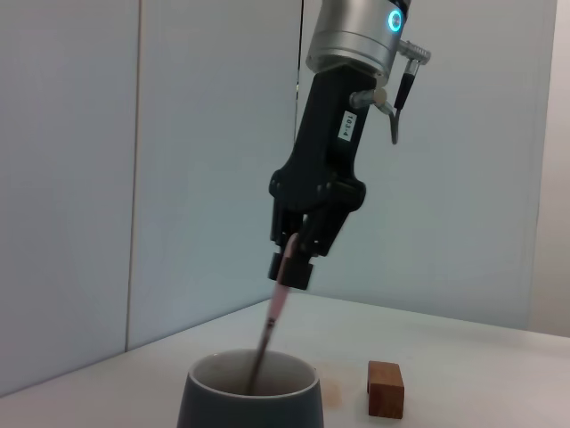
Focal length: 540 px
| camera-to-cup near (250, 399) distance | 289 millimetres |
| camera-to-spot at pixel (204, 25) distance | 695 millimetres |
| camera-to-spot at pixel (65, 268) distance | 525 millimetres |
